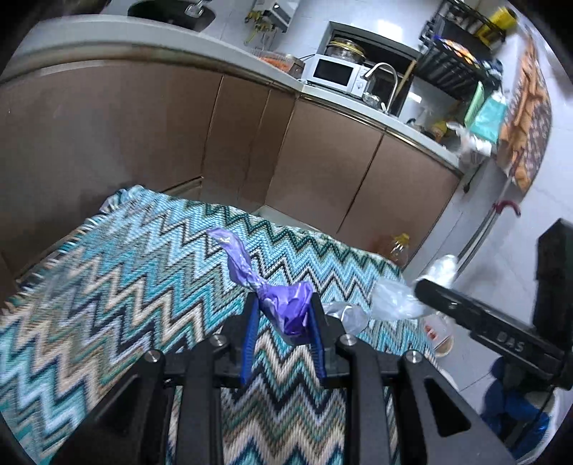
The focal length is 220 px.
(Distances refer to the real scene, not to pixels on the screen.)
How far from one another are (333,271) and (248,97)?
585 millimetres

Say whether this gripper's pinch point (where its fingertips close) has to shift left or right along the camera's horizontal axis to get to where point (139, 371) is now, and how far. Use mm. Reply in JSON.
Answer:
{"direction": "left", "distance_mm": 48}

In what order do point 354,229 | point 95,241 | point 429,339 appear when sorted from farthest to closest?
point 354,229, point 429,339, point 95,241

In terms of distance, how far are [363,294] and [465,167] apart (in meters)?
0.919

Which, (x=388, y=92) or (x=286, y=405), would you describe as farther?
(x=388, y=92)

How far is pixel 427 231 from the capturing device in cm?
96.9

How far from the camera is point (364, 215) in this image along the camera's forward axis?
1071mm

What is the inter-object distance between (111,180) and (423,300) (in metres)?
0.496

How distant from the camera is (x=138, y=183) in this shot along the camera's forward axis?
0.385 metres

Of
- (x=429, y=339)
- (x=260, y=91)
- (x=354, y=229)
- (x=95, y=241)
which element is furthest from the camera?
(x=354, y=229)

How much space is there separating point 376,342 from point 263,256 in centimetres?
21.1

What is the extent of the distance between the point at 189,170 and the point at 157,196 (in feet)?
0.651

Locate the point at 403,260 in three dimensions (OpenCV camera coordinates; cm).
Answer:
(57.1, 9.1, 93.5)

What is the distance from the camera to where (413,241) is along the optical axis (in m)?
1.024

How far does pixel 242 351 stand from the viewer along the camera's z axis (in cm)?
7.1

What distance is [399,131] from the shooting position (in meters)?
0.810

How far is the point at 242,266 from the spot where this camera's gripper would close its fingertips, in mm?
31

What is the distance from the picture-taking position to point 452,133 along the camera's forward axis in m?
0.913

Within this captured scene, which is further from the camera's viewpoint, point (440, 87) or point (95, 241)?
point (440, 87)

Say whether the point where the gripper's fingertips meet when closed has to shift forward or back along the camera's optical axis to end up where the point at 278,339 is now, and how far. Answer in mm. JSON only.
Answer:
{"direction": "forward", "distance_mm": 101}

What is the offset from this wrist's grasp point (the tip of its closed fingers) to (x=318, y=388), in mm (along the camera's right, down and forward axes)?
(37, 121, 62)

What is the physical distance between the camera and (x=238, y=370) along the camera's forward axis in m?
0.063

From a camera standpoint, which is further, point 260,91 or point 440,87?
point 440,87

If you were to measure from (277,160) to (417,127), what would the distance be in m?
0.767

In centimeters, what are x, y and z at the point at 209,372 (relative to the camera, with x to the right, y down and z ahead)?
(-2.4, 4.2, 5.8)

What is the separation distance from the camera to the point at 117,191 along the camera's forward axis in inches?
13.11

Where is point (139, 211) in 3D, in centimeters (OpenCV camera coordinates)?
(-24.9, -5.0, 31.7)
